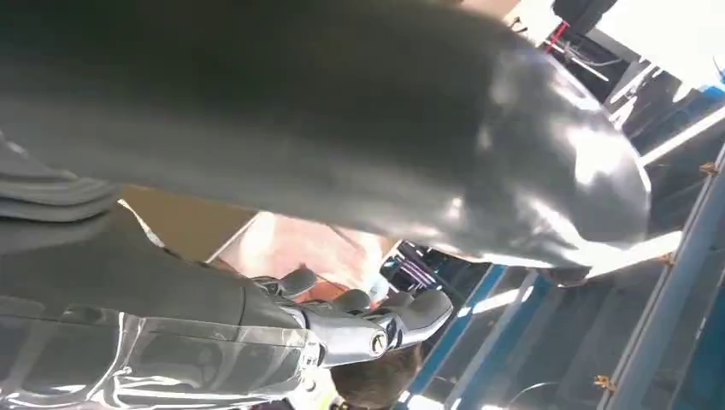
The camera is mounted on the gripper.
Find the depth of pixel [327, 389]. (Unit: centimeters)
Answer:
about 193.9 centimeters
